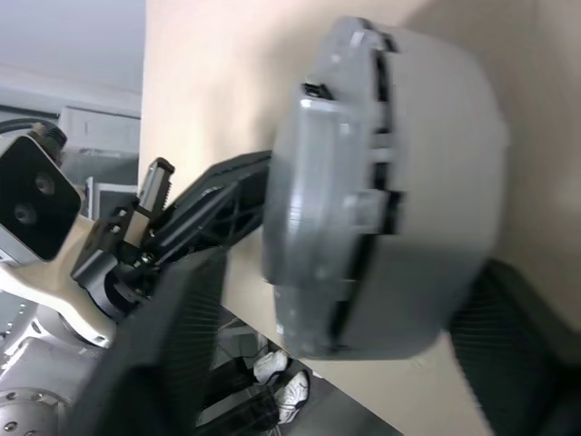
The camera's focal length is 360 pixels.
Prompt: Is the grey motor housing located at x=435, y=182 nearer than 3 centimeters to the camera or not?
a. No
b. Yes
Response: a

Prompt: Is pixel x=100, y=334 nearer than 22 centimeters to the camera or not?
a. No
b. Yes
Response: b

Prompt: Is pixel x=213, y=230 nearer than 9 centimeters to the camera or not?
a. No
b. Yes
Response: a

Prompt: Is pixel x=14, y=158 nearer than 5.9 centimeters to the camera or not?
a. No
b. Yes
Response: a

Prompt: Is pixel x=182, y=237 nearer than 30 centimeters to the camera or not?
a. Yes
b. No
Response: a

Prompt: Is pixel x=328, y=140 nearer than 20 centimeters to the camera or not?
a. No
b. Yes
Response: b

